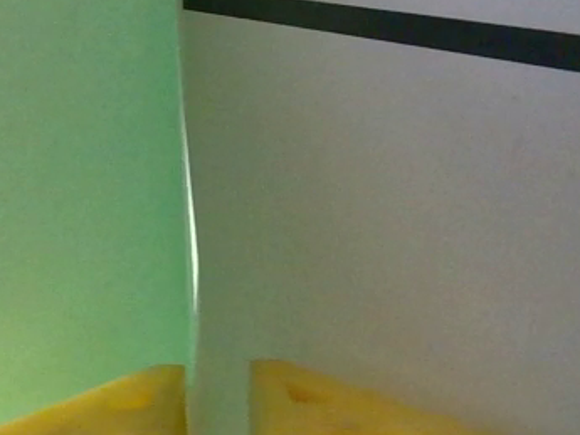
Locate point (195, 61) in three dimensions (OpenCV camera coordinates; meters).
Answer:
(-0.016, -0.026, 0.108)

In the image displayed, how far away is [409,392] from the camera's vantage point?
0.312 ft

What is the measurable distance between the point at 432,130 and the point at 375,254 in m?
0.02

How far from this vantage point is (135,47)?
0.10 metres

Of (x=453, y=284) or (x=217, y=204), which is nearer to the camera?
(x=453, y=284)

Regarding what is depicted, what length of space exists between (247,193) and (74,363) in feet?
0.14

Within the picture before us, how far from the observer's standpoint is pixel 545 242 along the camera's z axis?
0.266 ft

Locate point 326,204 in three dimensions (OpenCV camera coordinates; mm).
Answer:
(5, -2, 98)

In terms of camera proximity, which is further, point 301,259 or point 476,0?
point 301,259

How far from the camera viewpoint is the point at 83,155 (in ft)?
0.33

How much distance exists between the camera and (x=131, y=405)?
0.08 metres

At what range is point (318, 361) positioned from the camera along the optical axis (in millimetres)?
103

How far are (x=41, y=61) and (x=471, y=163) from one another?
0.06 metres

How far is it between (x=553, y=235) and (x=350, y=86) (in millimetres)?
32

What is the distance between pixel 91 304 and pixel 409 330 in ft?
0.17

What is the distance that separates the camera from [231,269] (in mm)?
111

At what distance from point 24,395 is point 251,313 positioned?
0.04m

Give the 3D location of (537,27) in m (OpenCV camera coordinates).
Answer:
(0.028, -0.022, 0.077)

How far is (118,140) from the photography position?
0.343ft

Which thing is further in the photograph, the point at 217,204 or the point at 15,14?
the point at 217,204

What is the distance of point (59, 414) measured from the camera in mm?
75
